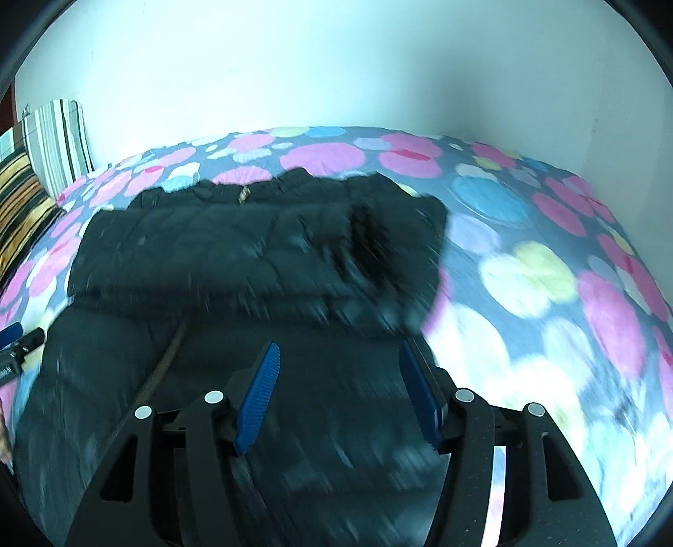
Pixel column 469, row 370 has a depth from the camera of 171 mm.
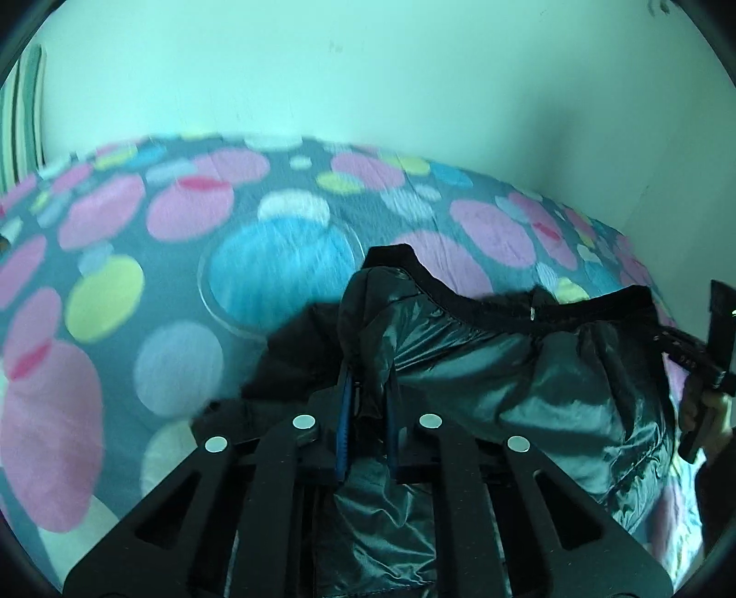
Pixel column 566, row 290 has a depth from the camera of 356 mm.
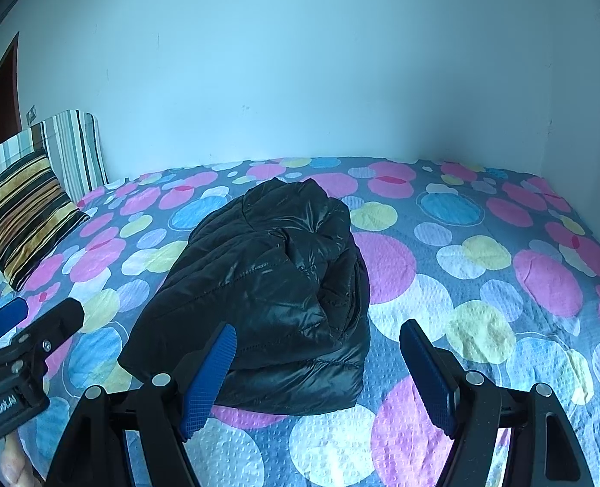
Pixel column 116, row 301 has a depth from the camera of 367 mm.
